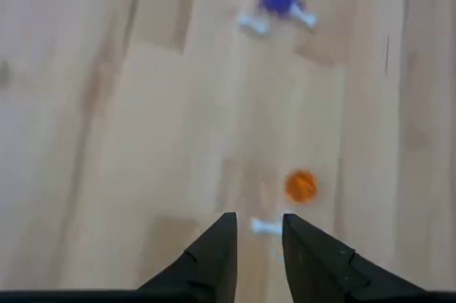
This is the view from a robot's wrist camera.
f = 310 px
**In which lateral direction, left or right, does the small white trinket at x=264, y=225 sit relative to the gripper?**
Right for the small white trinket at x=264, y=225.

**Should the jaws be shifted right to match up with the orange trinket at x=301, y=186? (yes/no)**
yes

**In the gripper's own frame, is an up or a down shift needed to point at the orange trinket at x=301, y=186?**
In gripper coordinates, pointing straight at the orange trinket at x=301, y=186 requires the gripper to move down.

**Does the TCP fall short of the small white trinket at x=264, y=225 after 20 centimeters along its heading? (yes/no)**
no

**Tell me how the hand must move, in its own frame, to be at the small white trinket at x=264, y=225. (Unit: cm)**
It's 1.1 centimeters right, 5.4 centimeters down and 9.7 centimeters forward in the gripper's frame.

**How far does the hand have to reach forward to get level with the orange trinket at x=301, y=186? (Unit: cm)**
It's 10.8 centimeters.

